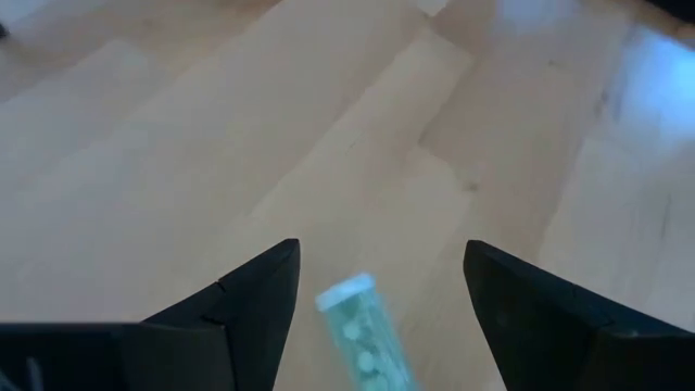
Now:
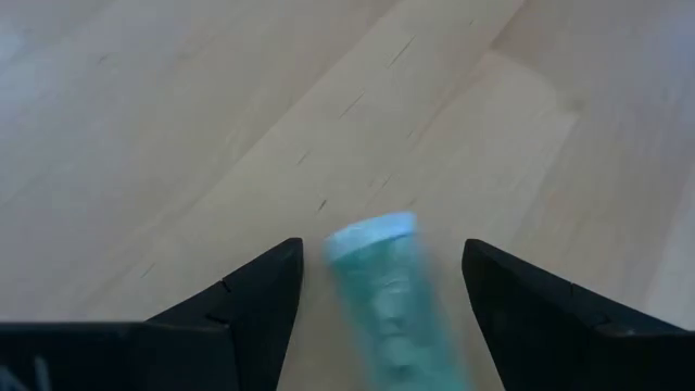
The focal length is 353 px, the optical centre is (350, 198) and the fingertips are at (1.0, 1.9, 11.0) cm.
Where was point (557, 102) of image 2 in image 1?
[461, 182]
